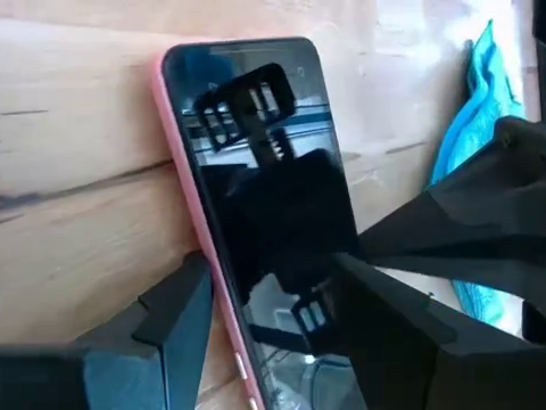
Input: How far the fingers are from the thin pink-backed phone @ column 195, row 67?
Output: 61 mm
